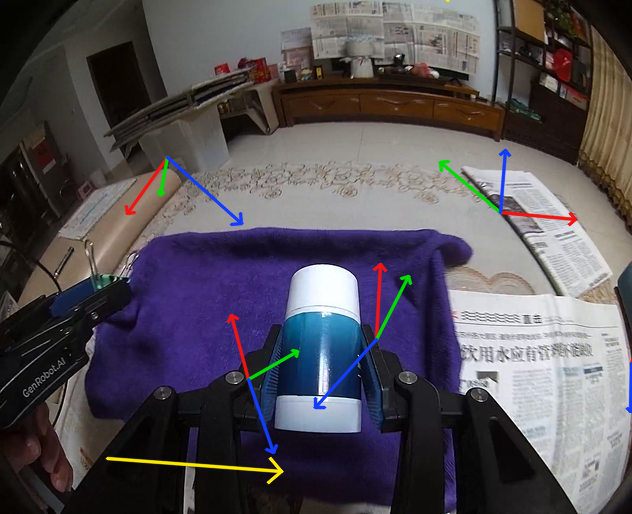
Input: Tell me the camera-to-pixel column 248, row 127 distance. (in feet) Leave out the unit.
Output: 6.0
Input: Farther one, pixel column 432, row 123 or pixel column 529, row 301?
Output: pixel column 432, row 123
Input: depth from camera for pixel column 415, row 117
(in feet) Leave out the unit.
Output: 4.9
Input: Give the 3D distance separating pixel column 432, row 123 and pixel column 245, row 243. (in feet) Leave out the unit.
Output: 6.2
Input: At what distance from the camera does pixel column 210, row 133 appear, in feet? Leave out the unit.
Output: 4.0
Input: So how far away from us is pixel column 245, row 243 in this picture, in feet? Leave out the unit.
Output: 0.8
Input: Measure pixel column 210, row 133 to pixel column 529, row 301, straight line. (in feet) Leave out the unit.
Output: 5.3
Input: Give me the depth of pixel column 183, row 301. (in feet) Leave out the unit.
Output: 0.8
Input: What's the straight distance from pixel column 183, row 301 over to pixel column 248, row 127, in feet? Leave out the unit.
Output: 7.0
